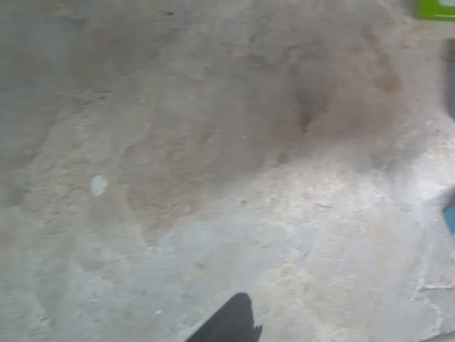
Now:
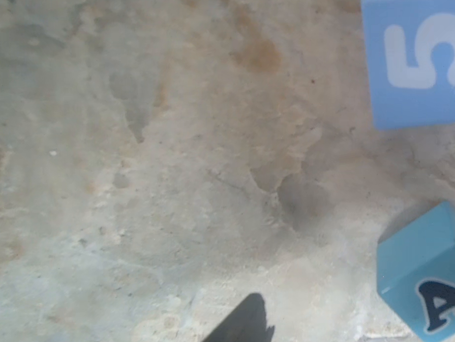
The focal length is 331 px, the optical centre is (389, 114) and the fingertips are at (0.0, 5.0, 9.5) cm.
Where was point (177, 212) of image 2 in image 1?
[314, 182]
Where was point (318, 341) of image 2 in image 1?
[390, 291]
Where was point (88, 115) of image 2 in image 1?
[276, 113]
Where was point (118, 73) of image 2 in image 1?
[302, 88]
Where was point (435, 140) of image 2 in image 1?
out of view
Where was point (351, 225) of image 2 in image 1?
[427, 197]
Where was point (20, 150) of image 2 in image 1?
[223, 133]
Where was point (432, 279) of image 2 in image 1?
out of view
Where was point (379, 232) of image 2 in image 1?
[445, 203]
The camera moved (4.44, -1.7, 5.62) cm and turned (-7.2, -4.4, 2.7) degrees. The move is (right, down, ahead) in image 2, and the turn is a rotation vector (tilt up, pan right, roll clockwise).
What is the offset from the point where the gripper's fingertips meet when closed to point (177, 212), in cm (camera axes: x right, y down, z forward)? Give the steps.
In image 1: (314, 182)
Lens distortion: small
Without the rotation = (314, 182) rotated by (7.2, 4.4, -2.7) degrees = (344, 142)
Parallax in x = 344 - 177 = 167 px
Pixels from centre = 344 - 389 = -45 px
Depth = (focal length · move right - pixels from centre · move ahead) / parallax = (331 · 4.44 - (-45) · 5.62) / 167 = (1469.64 - (-252.9)) / 167 = 1722.54 / 167 = 10.3 cm
Right of the camera ≈ -6.6 cm
Down from the camera ≈ 2.8 cm
From the fingertips = (right, down, depth) - fingertips = (-6.6, 2.8, 10.3) - (0.0, 5.0, 9.5) = (-6.6, -2.2, 0.8) cm
Between the fingers? no
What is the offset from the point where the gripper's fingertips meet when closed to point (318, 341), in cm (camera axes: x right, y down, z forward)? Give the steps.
In image 1: (390, 291)
Lens distortion: small
Without the rotation = (390, 291) rotated by (7.2, 4.4, -2.7) degrees = (422, 240)
Parallax in x = 422 - 318 = 104 px
Pixels from centre = 422 - 389 = 33 px
Depth = (focal length · move right - pixels from centre · move ahead) / parallax = (331 · 4.44 - 33 · 5.62) / 104 = (1469.64 - 185.46) / 104 = 1284.18 / 104 = 12.3 cm
Right of the camera ≈ -2.6 cm
Down from the camera ≈ 7.9 cm
From the fingertips = (right, down, depth) - fingertips = (-2.6, 7.9, 12.3) - (0.0, 5.0, 9.5) = (-2.6, 2.9, 2.8) cm
Between the fingers? no
